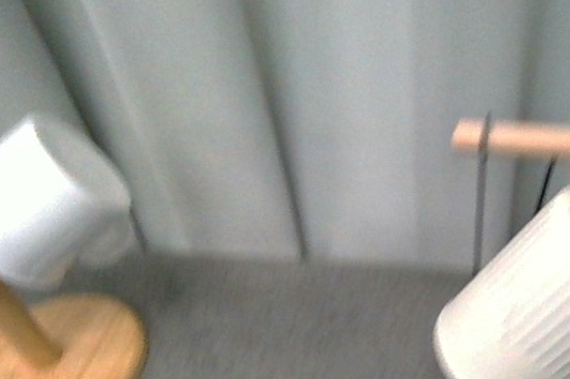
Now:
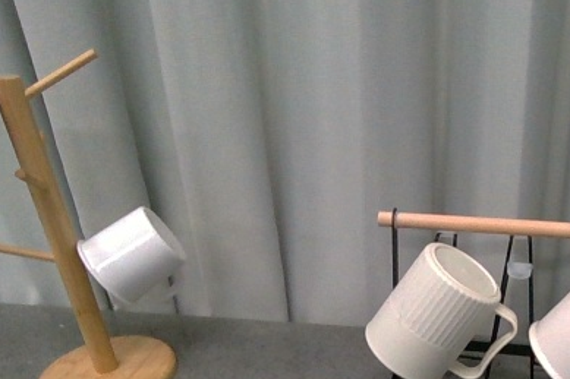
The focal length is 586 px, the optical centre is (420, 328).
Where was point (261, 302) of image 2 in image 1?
[260, 230]
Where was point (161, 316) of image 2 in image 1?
[120, 255]
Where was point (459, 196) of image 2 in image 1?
[569, 65]
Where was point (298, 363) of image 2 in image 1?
[322, 337]
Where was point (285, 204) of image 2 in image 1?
[280, 84]
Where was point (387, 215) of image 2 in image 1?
[472, 134]
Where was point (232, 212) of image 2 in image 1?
[196, 105]
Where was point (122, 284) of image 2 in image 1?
[21, 262]
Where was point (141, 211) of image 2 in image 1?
[30, 131]
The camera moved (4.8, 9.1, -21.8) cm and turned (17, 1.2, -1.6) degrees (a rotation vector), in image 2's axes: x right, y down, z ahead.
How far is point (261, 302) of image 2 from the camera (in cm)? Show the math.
Same point in image 1: (260, 230)
Lens distortion: small
With the camera's turn undone = (260, 230) rotated by (-17, -1.2, 1.6) degrees = (248, 401)
Shift in y = 401 - 302 = 99 px
Pixels from centre = 401 - 328 = 73 px
Depth = (focal length × move down - pixels from centre × move ahead) / shift = (586 × 9.1 - 73 × (-21.8)) / 99 = (5332.6 - (-1591.4)) / 99 = 6924 / 99 = 69.9 cm
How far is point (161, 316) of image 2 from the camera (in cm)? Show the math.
Same point in image 1: (120, 255)
Lens distortion: small
With the camera's turn undone = (120, 255) rotated by (-17, -1.2, 1.6) degrees = (102, 422)
Shift in y = 422 - 316 = 106 px
Pixels from centre = 422 - 328 = 94 px
Depth = (focal length × move down - pixels from centre × move ahead) / shift = (586 × 9.1 - 94 × (-21.8)) / 106 = (5332.6 - (-2049.2)) / 106 = 7381.8 / 106 = 69.6 cm
